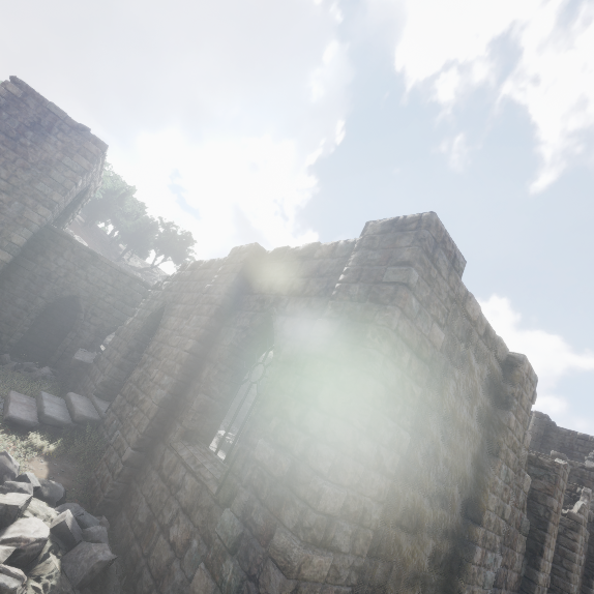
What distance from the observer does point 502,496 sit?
699cm

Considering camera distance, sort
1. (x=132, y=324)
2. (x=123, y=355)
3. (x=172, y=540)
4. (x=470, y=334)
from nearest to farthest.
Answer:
(x=172, y=540)
(x=470, y=334)
(x=123, y=355)
(x=132, y=324)

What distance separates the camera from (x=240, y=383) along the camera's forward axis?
22.9 feet

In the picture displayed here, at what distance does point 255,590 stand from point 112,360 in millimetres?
11191

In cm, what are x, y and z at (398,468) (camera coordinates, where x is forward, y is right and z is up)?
(510, 156, -264)

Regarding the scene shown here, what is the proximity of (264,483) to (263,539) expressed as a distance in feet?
1.95

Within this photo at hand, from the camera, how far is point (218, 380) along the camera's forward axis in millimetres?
7216

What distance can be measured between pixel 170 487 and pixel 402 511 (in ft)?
13.4

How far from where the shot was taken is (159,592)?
191 inches

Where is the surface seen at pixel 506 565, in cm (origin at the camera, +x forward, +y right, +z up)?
(840, 528, -678)

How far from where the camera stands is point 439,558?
237 inches

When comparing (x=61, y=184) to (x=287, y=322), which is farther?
(x=61, y=184)

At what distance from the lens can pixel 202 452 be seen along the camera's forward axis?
6.32 m

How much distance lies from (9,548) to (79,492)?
369 cm

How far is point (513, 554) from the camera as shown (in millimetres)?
8730

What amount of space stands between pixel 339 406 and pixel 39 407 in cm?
1017

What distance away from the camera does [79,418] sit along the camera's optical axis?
31.3 feet

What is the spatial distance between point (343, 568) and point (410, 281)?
3.66m

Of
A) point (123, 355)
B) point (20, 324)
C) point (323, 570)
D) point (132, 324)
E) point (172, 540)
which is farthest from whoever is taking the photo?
point (20, 324)

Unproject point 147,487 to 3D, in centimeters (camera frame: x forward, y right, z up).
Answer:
(654, -299, -383)

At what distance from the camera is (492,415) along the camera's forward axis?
718 centimetres

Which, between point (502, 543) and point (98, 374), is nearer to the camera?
point (502, 543)

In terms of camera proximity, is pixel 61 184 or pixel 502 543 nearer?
pixel 502 543
